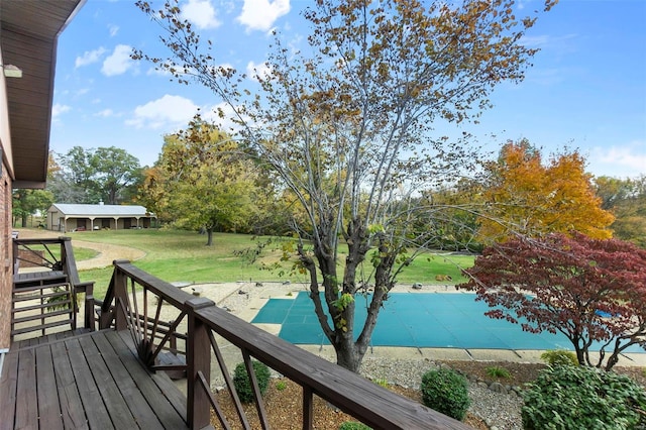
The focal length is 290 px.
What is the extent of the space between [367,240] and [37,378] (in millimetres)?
4047

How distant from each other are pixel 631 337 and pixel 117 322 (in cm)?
791

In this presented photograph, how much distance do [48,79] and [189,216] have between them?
15.3 metres

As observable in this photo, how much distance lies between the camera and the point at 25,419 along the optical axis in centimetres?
219

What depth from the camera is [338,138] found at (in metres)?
5.52

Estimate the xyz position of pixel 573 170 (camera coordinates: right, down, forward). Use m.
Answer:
(7.65, -1.37, 8.90)

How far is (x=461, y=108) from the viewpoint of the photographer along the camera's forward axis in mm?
5098

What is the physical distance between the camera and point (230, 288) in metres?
11.4

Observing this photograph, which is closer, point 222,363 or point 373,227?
point 222,363

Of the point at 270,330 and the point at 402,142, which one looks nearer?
the point at 402,142

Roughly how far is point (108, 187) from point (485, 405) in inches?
2044

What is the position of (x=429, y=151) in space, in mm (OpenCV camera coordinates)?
(2026, -1200, 5551)

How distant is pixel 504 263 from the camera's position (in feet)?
18.5

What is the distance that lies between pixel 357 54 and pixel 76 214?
35861 mm

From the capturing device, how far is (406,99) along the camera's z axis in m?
4.43

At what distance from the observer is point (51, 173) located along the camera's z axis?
32.7m

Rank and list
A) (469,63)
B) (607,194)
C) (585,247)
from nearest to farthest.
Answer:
(469,63), (585,247), (607,194)

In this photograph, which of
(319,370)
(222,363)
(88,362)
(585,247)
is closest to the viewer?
(319,370)

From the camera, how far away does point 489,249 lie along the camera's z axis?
602cm

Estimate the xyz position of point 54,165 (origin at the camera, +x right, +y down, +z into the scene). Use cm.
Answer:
(-2878, -534, 3120)

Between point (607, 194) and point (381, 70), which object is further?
point (607, 194)

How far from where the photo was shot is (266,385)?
436 centimetres

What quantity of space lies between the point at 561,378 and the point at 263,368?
12.2 ft
